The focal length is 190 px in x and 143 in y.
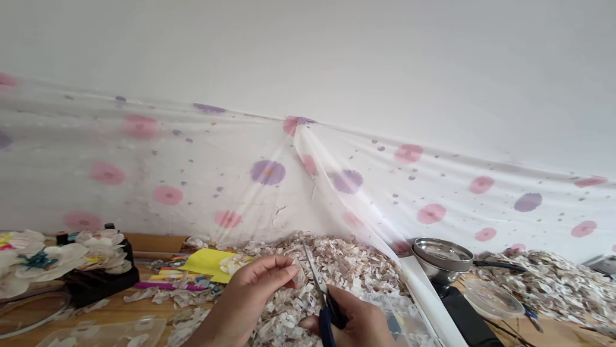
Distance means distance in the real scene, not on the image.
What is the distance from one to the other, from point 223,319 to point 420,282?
0.516 metres

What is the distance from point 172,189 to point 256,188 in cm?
22.6

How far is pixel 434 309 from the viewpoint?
0.374 meters

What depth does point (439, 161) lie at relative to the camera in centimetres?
52.2

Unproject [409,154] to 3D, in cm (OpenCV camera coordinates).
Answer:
(28.5, -6.8, 51.2)

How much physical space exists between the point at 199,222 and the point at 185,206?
0.244 feet

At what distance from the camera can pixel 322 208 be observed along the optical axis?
543 millimetres

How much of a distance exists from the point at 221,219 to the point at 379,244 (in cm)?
46.8

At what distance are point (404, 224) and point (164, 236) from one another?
2.407ft

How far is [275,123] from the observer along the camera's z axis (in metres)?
0.485

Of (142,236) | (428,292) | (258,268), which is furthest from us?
(142,236)

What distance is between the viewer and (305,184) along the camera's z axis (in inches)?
20.68

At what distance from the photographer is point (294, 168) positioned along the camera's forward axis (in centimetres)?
51.2

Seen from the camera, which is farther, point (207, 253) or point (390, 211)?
point (390, 211)

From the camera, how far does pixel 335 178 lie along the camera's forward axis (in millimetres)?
514

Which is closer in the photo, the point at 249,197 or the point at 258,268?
the point at 258,268

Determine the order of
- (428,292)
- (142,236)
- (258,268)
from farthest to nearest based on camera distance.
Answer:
(142,236)
(428,292)
(258,268)

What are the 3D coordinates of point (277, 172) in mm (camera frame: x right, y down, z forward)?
(-82, -3, 517)

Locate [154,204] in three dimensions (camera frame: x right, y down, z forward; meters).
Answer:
(-0.437, 0.118, 0.551)

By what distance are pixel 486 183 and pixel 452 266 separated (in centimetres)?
34.8

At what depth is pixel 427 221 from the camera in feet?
1.877

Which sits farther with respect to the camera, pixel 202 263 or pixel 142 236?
pixel 142 236

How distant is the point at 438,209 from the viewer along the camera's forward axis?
563 mm
